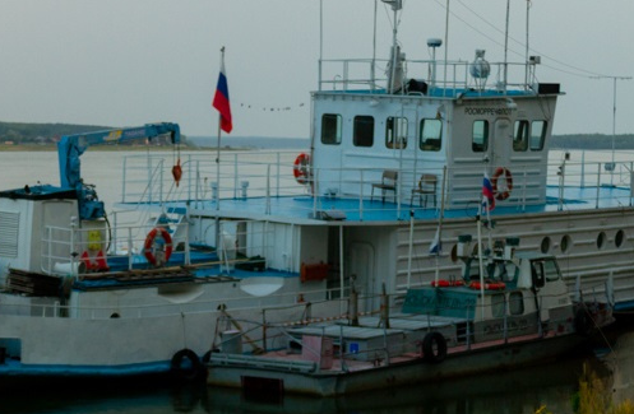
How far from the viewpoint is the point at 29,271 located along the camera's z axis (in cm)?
2314

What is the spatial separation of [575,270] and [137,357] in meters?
9.85

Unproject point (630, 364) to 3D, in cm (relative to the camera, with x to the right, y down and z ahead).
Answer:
(558, 281, 2446)

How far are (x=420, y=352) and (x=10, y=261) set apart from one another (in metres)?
7.23

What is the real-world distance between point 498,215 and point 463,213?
2.60 feet

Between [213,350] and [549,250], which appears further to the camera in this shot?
[549,250]

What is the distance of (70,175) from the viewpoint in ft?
82.1

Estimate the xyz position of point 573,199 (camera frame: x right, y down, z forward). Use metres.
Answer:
(5.84, -0.17, 31.53)

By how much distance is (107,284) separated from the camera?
75.5 feet

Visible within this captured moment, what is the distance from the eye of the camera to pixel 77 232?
2383 centimetres

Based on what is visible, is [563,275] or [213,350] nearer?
[213,350]

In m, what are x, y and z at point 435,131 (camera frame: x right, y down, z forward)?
(2.33, -1.47, 27.27)

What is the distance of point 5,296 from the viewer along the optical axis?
2274cm

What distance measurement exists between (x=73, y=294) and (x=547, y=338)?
28.4 ft

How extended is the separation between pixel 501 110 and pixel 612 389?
8.08 meters

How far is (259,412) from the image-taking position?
71.1ft

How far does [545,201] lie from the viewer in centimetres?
2884

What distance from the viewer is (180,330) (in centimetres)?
2324

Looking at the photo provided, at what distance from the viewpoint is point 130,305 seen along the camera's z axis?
23.2m

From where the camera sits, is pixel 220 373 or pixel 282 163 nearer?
pixel 220 373

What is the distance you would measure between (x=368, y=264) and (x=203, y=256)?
3124mm
